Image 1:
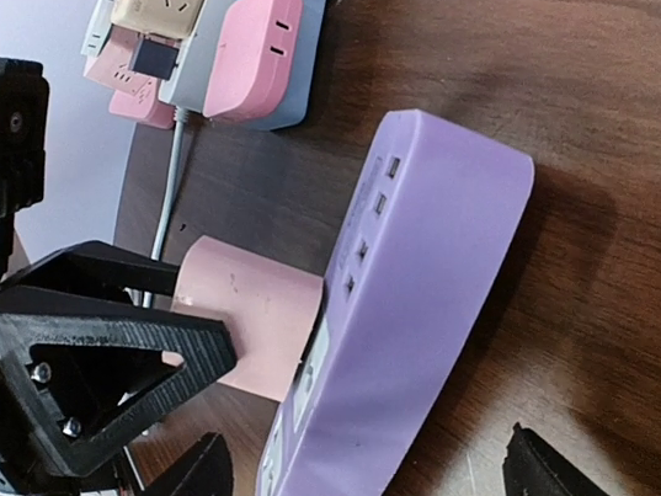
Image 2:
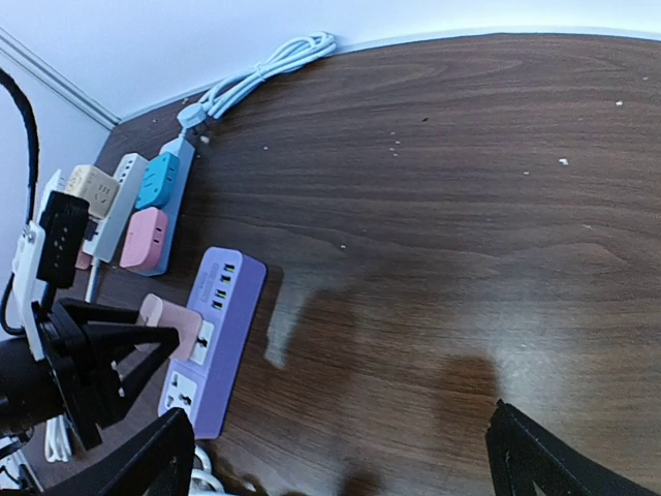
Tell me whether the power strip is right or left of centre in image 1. right
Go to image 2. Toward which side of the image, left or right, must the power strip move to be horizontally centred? right
